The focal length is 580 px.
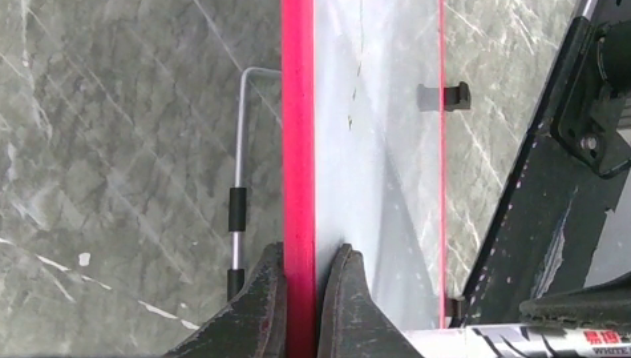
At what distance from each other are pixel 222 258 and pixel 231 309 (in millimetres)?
251

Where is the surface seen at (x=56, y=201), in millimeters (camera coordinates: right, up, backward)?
(-135, -12, -305)

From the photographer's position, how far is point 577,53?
1.622 ft

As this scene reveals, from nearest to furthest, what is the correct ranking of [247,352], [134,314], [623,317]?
[247,352], [623,317], [134,314]

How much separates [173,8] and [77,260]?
15.0cm

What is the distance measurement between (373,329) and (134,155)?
0.857ft

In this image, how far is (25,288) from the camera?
29.7cm

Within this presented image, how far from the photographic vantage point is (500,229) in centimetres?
45.2

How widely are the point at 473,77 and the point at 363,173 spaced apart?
0.307 meters

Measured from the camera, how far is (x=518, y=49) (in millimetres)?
470

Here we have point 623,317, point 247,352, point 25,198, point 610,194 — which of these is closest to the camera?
point 247,352

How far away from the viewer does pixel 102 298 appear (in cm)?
31.4

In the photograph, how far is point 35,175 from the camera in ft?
0.984

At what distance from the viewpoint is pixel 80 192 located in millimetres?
310

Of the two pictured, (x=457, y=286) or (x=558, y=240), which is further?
(x=558, y=240)

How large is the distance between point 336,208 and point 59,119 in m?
0.222

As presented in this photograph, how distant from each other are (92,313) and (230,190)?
102 millimetres

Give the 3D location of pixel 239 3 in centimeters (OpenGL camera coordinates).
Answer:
(-4.6, 10.7, -35.6)

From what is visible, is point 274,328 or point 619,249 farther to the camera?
point 619,249

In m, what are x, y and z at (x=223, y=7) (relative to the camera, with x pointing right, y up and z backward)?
(-0.055, 0.103, -0.351)

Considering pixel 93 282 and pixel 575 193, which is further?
pixel 575 193

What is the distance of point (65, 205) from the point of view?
307 mm

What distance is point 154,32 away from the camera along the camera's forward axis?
0.331 meters
